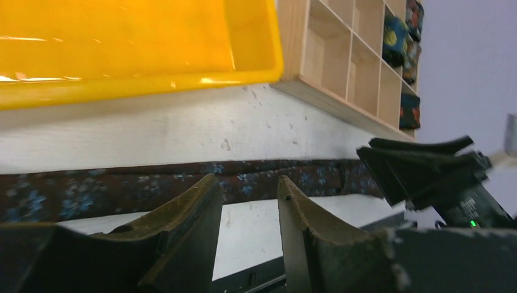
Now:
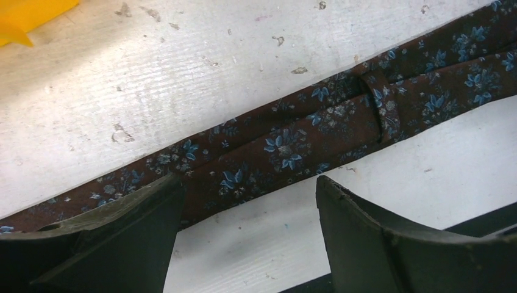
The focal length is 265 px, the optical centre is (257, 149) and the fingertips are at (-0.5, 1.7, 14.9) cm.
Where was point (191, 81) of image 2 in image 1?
[259, 131]
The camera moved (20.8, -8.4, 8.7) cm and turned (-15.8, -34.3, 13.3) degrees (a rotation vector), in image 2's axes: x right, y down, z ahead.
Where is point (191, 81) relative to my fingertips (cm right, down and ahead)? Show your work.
In image 1: (259, 131)
Lens distortion: small
Without the rotation = (259, 131) rotated by (15.8, 34.3, -13.3) degrees = (430, 17)
Shift in x = 430 - 191 = 239 px
Pixels from centre = 430 - 257 = 173 px
Depth = (focal length × move right - pixels from centre × move ahead) / shift = (265 × 20.8 - 173 × 8.7) / 239 = (5512 - 1505.1) / 239 = 4006.9 / 239 = 16.8 cm
Right of the camera = (x - centre x) × depth / focal length = (191 - 257) × 16.8 / 265 = -4.2 cm
Down from the camera = (y - centre y) × depth / focal length = (81 - 149) × 16.8 / 265 = -4.3 cm
Offset = (right, down, depth) - fingertips = (-4.2, -4.3, 16.8) - (-0.5, 1.7, 14.9) = (-3.7, -6.0, 1.9) cm
Would closing now pinch that exact spot? no
